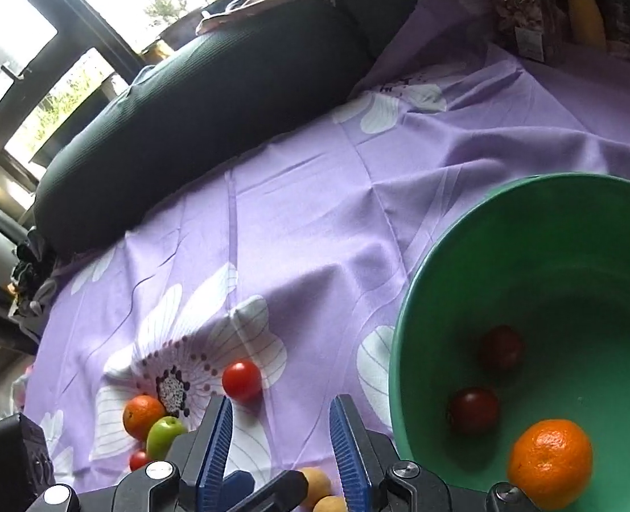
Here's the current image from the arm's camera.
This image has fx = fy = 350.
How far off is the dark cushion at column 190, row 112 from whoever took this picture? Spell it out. fifty-two centimetres
